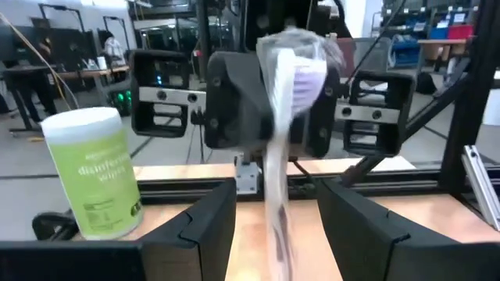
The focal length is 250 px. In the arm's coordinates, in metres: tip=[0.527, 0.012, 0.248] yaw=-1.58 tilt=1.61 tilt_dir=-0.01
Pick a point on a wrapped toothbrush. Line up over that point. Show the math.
Wrapped toothbrush: at (275, 168)
Where the gripper would land: (275, 187)
Error right in the image ~ 0.000 m
Error up in the image ~ -0.002 m
Image right, in the arm's axes = (cos(yaw), sin(yaw)) = (cos(-1.58), sin(-1.58)) = (-0.009, -1.000)
Image up, in the arm's axes = (-sin(yaw), cos(yaw)) = (1.000, -0.009)
Move = error right * image right + error up * image up = 0.000 * (-0.009, -1.000) + (-0.002) * (1.000, -0.009) = (-0.002, 0.000) m
New position = tip + move = (0.527, 0.012) + (-0.002, 0.000) = (0.525, 0.012) m
Distance to move = sqrt((-0.002)**2 + 0.000**2) = 0.002 m
Lined up already (within 0.02 m)? 0.002 < 0.02, so yes
